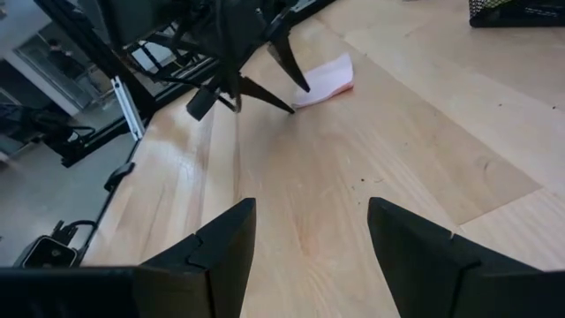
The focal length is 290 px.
> The point at (266, 183) or the point at (264, 283), farther from camera? Answer in a sentence.
The point at (266, 183) is deeper.
> From this vantage point, how far off is the point at (544, 100) in meters? Tell me briefly.
Somewhere near 0.189 metres.
> How far away does the point at (194, 160) sit from the point where this was shot in meters? Answer in a sentence.
I'd say 0.387 metres.
